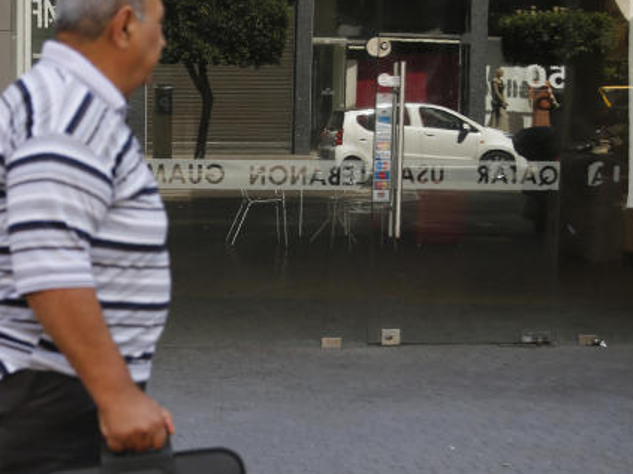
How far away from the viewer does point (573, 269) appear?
9.34 meters

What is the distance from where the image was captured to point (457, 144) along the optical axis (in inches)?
356

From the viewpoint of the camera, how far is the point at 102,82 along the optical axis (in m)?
2.92

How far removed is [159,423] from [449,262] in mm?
6499

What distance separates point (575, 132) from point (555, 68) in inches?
17.7

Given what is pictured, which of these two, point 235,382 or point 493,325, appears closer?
point 235,382

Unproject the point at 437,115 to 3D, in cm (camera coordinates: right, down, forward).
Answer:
(79, -80, 900)

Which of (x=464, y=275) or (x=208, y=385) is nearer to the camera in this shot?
(x=208, y=385)

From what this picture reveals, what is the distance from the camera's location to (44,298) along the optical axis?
269 cm

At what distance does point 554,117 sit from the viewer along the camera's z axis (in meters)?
9.15

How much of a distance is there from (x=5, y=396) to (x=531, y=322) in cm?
664

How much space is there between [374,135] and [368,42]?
24.3 inches

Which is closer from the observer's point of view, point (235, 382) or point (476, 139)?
point (235, 382)

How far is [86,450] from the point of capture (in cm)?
303

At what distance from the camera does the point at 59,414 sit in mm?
2957

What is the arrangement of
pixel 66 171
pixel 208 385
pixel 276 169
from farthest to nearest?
1. pixel 276 169
2. pixel 208 385
3. pixel 66 171

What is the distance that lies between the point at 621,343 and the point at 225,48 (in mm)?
3332

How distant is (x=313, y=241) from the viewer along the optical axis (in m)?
9.00

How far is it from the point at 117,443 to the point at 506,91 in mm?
6648

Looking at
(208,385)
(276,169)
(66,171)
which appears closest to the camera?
(66,171)

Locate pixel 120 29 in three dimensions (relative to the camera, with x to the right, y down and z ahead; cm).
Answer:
(-44, -46, 294)

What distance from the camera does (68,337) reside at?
2.71 metres

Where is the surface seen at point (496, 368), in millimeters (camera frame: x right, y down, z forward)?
(1093, 811, 8284)
